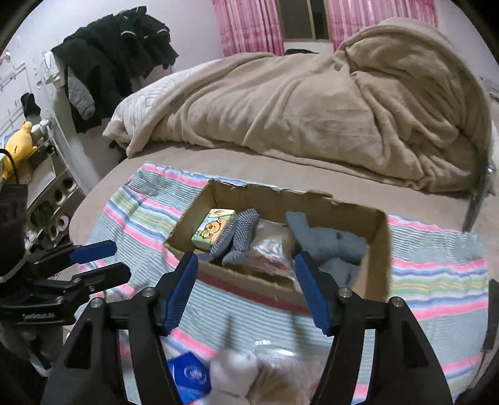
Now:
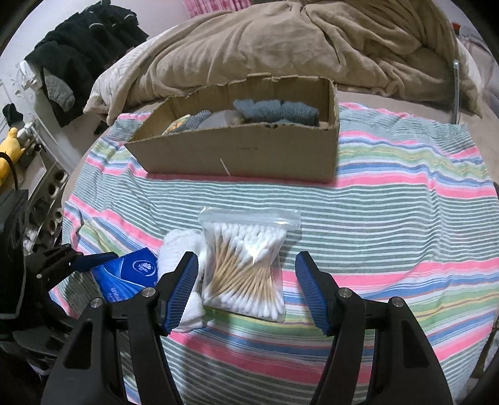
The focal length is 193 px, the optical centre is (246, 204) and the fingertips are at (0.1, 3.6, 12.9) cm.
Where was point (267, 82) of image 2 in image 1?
[325, 202]
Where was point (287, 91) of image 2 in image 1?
[341, 213]
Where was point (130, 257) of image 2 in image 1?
[180, 364]
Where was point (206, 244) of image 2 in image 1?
[257, 367]
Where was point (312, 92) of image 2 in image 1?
[364, 218]
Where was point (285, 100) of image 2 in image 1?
[341, 232]
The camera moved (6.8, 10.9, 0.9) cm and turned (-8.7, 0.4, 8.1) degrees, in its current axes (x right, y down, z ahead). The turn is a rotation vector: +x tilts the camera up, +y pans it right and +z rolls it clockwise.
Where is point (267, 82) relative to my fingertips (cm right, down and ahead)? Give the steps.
In image 1: (325, 202)
Lens distortion: too large to triangulate
Depth by eye ≈ 21.3 cm
Right of the camera ≈ 2.7 cm
Down from the camera ≈ -15.8 cm
From the fingertips = (right, down, depth) − fingertips = (2.7, -15.8, 21.3) − (0.1, 3.6, 12.9) = (2.6, -19.4, 8.4) cm
Between the fingers? no
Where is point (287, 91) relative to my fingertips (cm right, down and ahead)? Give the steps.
In image 1: (341, 213)
Lens distortion: too large to triangulate
Depth by eye ≈ 21.4 cm
Right of the camera ≈ 5.2 cm
Down from the camera ≈ -14.5 cm
From the fingertips = (right, down, depth) − fingertips = (5.2, -14.5, 21.4) − (0.1, 3.6, 12.9) = (5.1, -18.1, 8.5) cm
Between the fingers? no
